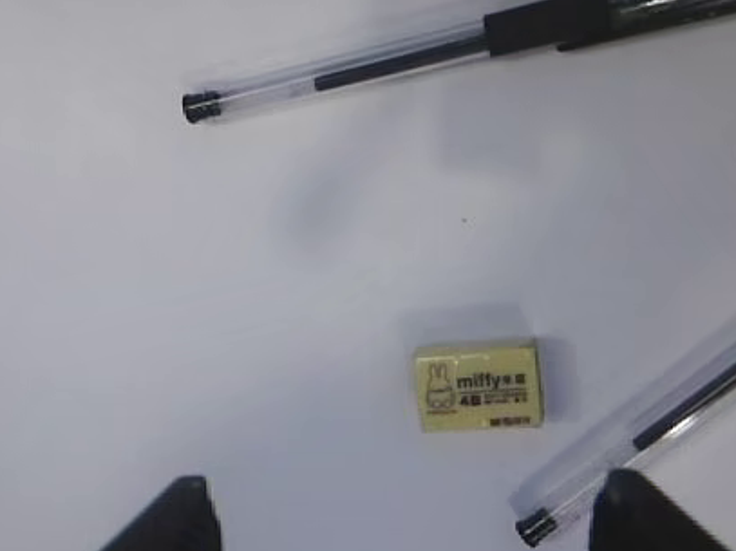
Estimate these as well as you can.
Is the yellow eraser small enough across to fit a 2 centimetres opening? Answer yes or no.
no
What's the depth to the pen seen at [659, 2]? Round it.
approx. 21 centimetres
i need the depth for the yellow eraser
Round it.
approx. 23 centimetres
